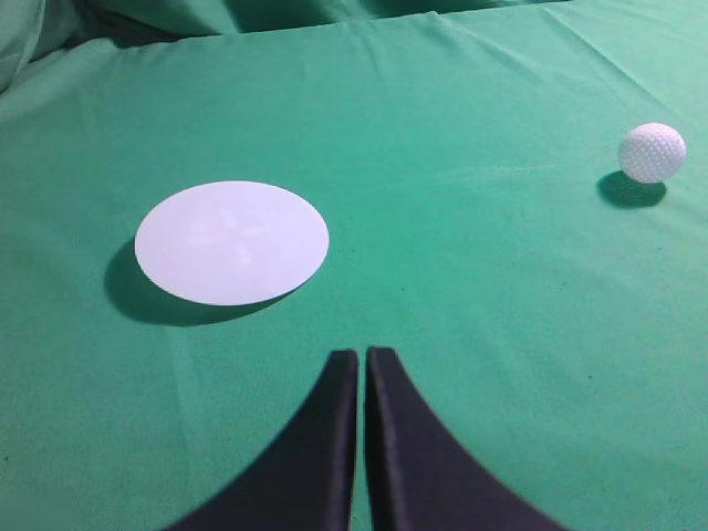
### The white round plate @ (233,242) or the spot at (517,465), farther from camera?
the white round plate @ (233,242)

### Which of the spot at (626,448) and the spot at (295,363) is at the front, depth-wise?
the spot at (626,448)

### the depth at the spot at (157,232)? (in millimeters)
~342 mm

### Say the depth of the spot at (231,508). (in millimeters)
~63 mm

### Now determine: the spot at (530,256) or the spot at (145,374), which is farther from the camera?
the spot at (530,256)

